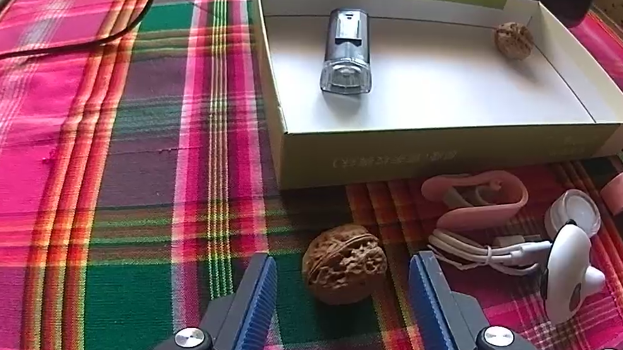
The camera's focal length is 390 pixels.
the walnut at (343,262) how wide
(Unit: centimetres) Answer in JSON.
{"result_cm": 2.9}
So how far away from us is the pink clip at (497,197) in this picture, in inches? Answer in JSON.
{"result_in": 6.7}
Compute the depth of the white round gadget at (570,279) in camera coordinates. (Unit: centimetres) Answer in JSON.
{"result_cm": 13.5}
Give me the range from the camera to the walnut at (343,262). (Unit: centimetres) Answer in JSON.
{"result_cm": 12.8}
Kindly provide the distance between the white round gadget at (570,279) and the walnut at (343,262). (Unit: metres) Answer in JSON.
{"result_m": 0.095}
